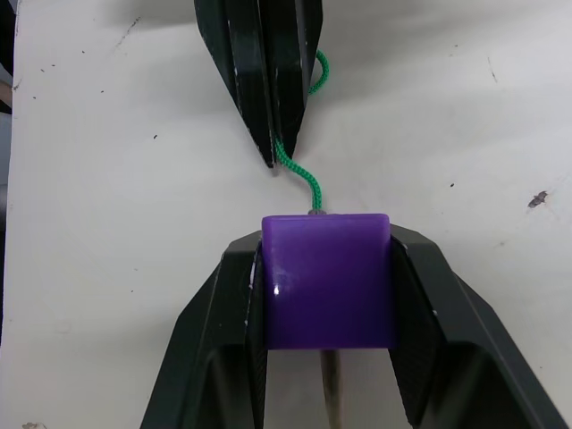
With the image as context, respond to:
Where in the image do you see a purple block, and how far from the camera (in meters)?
(326, 280), 0.077 meters

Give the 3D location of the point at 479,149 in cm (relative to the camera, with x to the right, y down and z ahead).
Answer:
(6.3, -2.0, 11.3)

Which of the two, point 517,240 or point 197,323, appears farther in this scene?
point 517,240

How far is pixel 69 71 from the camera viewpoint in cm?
13.4

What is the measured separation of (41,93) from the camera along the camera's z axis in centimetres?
13.2

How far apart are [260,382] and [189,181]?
0.07m

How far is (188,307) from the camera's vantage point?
68mm

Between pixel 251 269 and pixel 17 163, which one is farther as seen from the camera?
pixel 17 163

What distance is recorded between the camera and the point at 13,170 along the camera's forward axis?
0.12m

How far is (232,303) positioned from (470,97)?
0.11 m

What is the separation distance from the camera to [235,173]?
11.4 cm

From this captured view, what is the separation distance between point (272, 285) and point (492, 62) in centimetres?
11.3

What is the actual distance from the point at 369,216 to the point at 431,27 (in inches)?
3.46

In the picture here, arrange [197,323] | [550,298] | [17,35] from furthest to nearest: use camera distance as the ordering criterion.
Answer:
[17,35]
[550,298]
[197,323]

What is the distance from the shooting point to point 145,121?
4.80 inches

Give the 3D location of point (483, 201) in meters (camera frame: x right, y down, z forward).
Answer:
(0.061, -0.003, 0.108)

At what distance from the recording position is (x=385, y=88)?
0.12 m

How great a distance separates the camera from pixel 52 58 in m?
0.14
